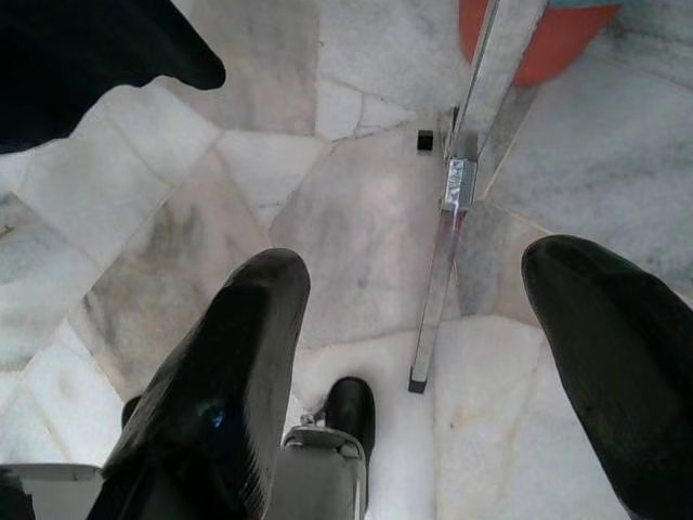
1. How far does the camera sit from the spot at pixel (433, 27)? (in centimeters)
About 70.6cm from the camera.
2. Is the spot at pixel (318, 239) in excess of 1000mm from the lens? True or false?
False
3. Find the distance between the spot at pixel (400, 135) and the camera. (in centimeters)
Estimated at 69.1cm.
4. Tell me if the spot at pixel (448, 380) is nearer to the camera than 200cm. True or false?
True
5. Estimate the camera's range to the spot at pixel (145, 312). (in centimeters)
I'd say 70.2cm.
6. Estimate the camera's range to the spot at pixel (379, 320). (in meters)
Approximately 0.653m.
